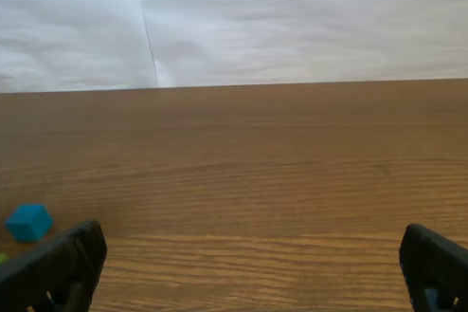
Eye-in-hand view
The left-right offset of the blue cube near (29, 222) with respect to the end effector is 23 cm left.
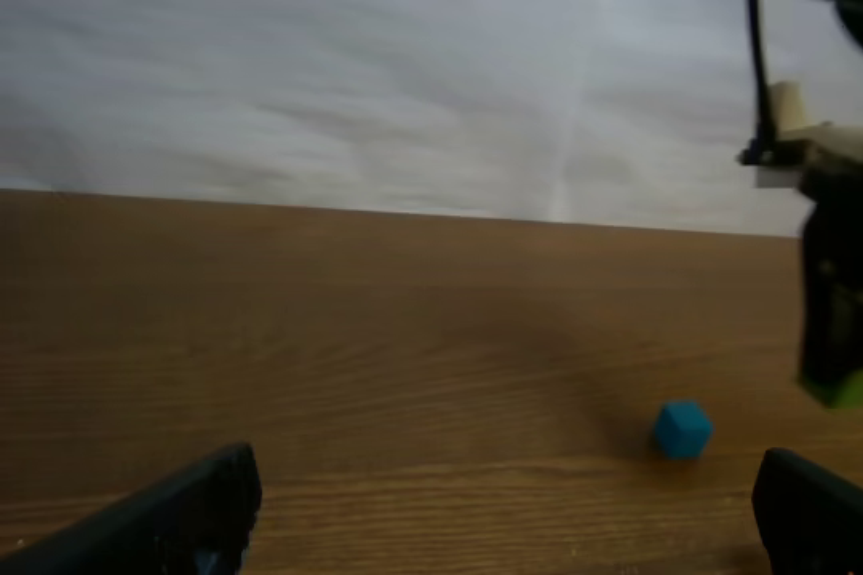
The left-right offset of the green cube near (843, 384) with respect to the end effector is 16 cm right.
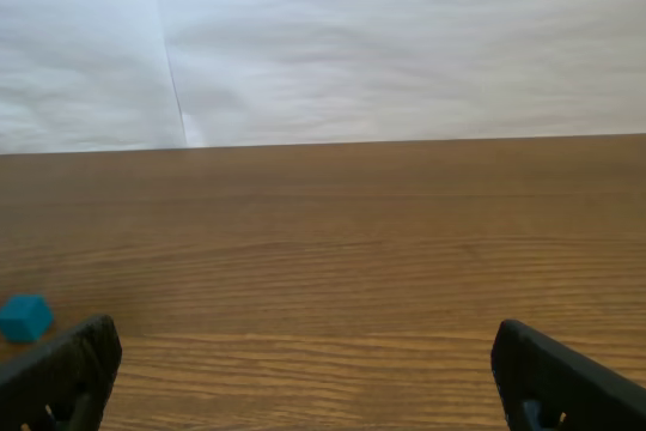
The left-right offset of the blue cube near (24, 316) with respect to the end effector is 23 cm left.
